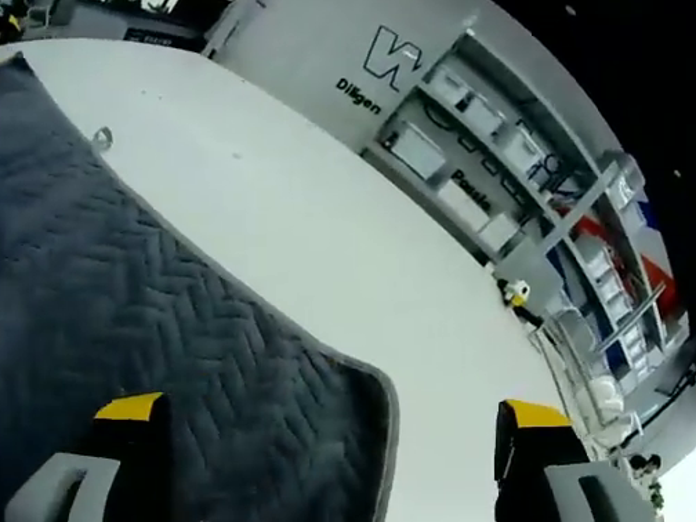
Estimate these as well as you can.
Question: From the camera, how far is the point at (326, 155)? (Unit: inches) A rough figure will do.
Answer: 26

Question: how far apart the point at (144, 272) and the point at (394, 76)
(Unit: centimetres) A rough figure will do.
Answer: 261

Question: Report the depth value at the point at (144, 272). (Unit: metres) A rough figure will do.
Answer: 0.15

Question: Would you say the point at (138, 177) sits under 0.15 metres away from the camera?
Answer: no

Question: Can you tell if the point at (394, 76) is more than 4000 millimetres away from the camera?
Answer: no

